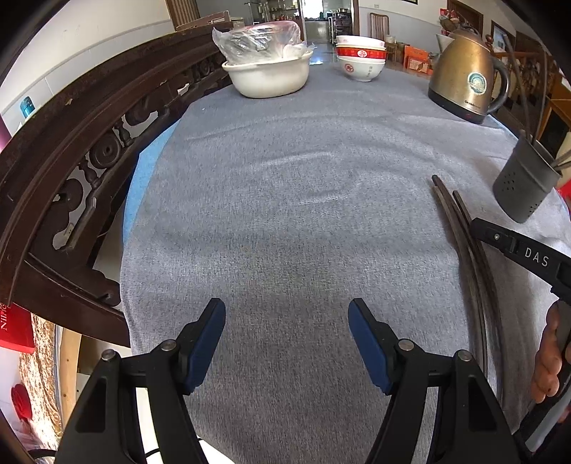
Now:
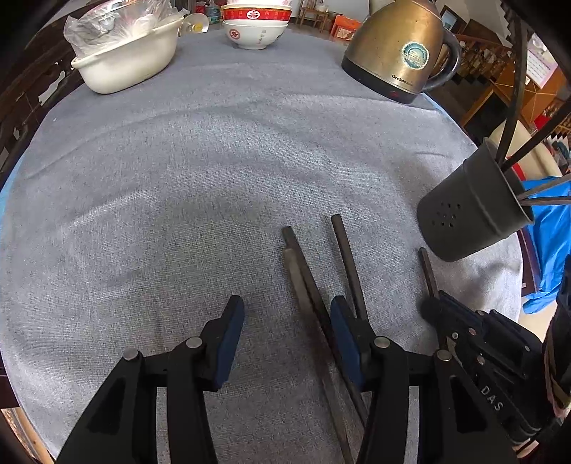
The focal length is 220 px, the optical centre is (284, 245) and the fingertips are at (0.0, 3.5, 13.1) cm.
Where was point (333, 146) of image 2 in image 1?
[436, 145]
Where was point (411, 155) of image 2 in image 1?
[484, 156]
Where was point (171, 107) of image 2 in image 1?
[326, 112]
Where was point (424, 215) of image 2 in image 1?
[497, 188]
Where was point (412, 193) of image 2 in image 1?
[488, 178]
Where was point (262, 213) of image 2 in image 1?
[407, 173]
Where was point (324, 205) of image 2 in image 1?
[439, 174]
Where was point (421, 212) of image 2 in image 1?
[495, 188]
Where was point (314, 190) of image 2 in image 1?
[432, 166]
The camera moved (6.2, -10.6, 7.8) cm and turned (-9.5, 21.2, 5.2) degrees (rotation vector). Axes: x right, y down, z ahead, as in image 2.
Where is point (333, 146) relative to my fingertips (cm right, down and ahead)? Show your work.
Match in image 1: (436, 145)
Lens distortion: too large to triangulate
Estimated depth ≈ 19.1 cm
Right of the camera ≈ 4.6 cm
Down from the camera ≈ -9.5 cm
From the fingertips = (right, down, depth) - fingertips = (4.6, -9.5, 19.1) - (0.0, 3.5, 13.1) = (4.6, -13.0, 6.0) cm
Between the fingers? no
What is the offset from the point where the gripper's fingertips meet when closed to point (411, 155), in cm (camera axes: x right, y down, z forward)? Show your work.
Match in image 1: (484, 156)
Lens distortion: too large to triangulate
Estimated depth ≈ 21.9 cm
Right of the camera ≈ 15.4 cm
Down from the camera ≈ -10.9 cm
From the fingertips = (right, down, depth) - fingertips = (15.4, -10.9, 21.9) - (0.0, 3.5, 13.1) = (15.4, -14.4, 8.8) cm
Between the fingers? no
